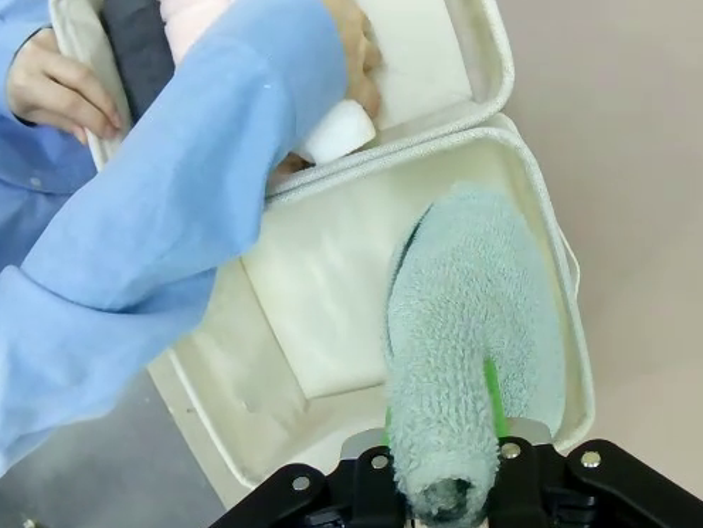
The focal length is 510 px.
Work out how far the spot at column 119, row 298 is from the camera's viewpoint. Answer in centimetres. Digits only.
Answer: 26
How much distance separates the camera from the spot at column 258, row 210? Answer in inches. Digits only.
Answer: 11
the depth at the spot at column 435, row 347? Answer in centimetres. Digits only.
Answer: 13
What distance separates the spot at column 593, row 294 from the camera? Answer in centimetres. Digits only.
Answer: 41
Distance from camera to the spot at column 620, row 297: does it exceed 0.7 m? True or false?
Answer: false
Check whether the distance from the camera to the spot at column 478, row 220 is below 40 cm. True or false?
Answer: true
